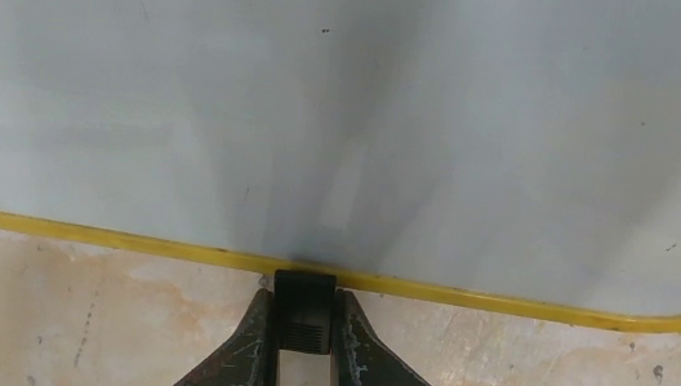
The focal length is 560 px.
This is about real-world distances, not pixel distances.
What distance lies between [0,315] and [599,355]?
167mm

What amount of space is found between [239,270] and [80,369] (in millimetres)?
53

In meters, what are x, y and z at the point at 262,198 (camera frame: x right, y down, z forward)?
(-0.020, 0.001, 0.141)

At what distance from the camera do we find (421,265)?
15.1 centimetres

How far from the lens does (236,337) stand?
10.7 cm

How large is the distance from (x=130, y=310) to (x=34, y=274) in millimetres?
29

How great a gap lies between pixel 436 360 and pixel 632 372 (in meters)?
0.055

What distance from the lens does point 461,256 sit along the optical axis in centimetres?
15.0

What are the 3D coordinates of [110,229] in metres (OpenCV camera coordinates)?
(-0.063, 0.010, 0.150)

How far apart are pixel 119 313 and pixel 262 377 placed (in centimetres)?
7.8

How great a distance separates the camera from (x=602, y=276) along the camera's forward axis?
15.3 centimetres

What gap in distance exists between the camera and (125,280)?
0.151 m

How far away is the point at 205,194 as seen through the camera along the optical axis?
0.463ft

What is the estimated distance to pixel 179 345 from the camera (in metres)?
0.151

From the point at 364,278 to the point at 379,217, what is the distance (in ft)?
0.062

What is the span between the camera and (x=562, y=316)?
6.03 inches

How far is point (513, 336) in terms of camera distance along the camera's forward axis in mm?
153

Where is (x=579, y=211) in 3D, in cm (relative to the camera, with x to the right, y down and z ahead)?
(6.3, 0.5, 14.8)
